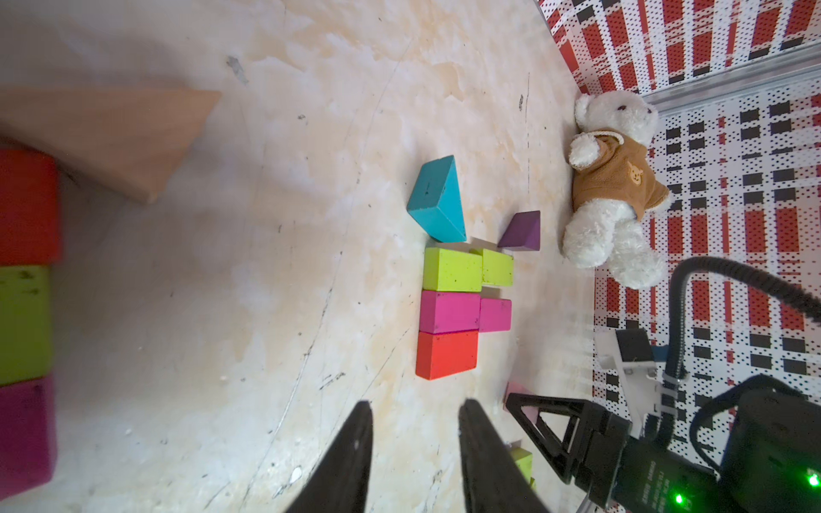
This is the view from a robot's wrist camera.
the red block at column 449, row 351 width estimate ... 2.9 cm
